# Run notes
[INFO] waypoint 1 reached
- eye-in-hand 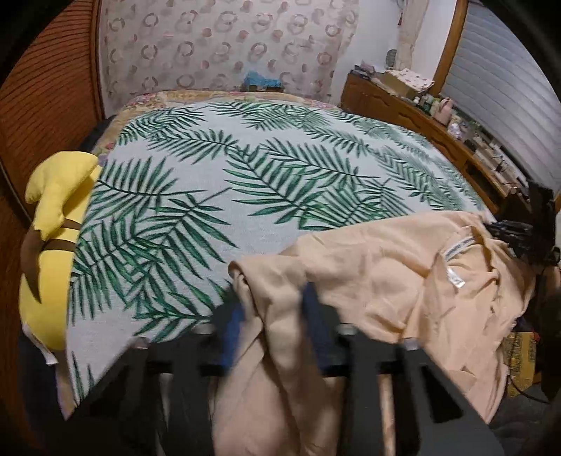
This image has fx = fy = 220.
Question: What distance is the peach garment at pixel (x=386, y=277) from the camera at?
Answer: Approximately 5.0 in

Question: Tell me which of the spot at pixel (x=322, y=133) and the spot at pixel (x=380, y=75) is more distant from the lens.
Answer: The spot at pixel (x=380, y=75)

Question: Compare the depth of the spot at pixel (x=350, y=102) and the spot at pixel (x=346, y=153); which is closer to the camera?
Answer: The spot at pixel (x=346, y=153)

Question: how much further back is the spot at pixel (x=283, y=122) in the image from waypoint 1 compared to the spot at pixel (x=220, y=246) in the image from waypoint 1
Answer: Approximately 5.5 in

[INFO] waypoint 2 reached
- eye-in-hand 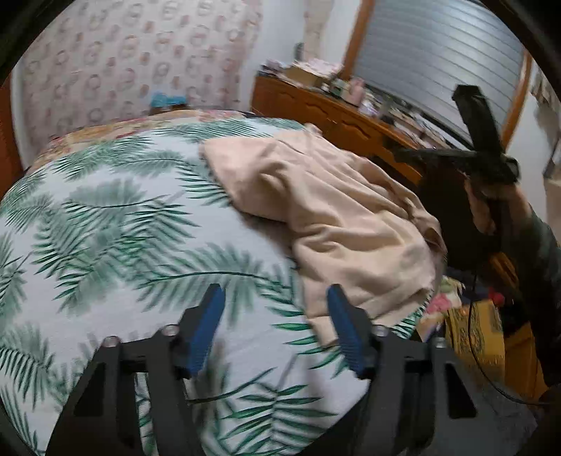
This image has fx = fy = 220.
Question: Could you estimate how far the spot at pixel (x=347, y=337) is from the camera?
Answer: Approximately 3.3 in

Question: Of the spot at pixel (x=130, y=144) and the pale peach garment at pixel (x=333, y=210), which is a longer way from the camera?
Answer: The spot at pixel (x=130, y=144)

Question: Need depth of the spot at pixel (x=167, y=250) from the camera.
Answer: Approximately 7.1 in

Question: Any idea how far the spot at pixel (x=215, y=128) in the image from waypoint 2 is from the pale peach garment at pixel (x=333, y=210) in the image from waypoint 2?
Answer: Approximately 11.7 in

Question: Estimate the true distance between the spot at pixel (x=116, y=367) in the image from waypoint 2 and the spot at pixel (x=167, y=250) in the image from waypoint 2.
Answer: Approximately 5.6 in

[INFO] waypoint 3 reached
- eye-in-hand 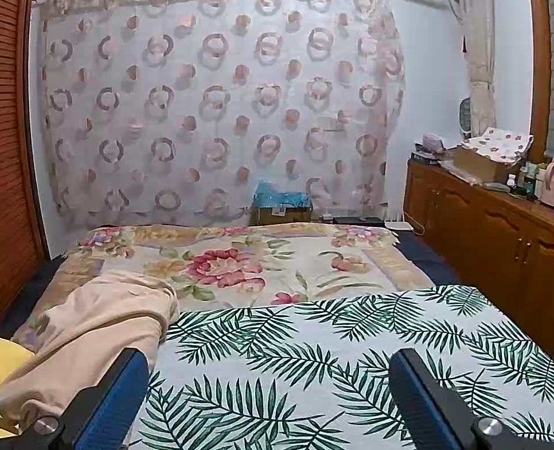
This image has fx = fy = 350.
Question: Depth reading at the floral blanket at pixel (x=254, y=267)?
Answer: Approximately 46.8 in

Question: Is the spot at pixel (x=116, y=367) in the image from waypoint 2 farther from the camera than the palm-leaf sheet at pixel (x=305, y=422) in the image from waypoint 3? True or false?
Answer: False

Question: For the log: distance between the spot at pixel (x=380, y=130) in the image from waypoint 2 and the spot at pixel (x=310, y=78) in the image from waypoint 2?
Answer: Approximately 31.6 in

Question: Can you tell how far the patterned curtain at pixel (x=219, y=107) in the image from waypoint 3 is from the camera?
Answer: Approximately 79.1 in

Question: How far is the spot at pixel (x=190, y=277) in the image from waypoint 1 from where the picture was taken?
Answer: Approximately 5.1 in

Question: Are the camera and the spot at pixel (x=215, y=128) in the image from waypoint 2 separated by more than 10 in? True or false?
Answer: True

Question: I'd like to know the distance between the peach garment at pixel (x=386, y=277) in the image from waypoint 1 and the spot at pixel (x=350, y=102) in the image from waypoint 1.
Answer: Approximately 90.5 in

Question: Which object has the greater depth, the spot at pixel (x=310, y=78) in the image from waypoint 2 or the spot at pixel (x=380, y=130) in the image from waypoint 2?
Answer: The spot at pixel (x=310, y=78) in the image from waypoint 2

